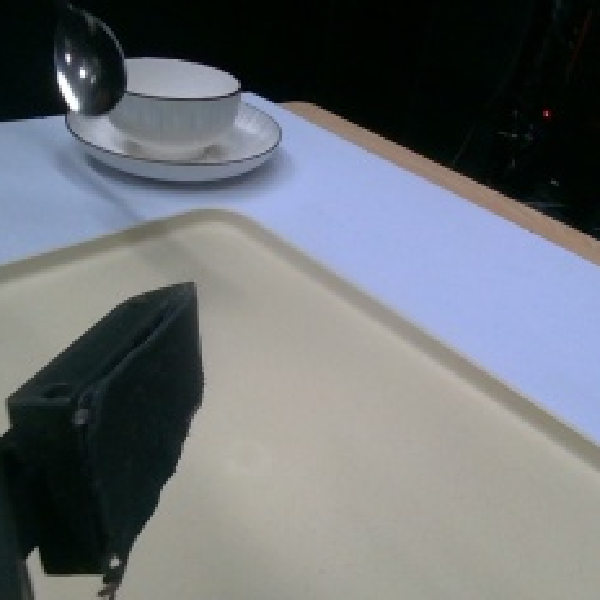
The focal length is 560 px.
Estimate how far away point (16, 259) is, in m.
0.327
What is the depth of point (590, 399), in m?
0.338
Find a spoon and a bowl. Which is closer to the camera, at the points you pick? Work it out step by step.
Spoon: pixel (84, 58), depth ≈ 26.8 cm
Bowl: pixel (179, 102), depth ≈ 42.6 cm
Depths: 26.8 < 42.6
Closer: spoon
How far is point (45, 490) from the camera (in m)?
0.065
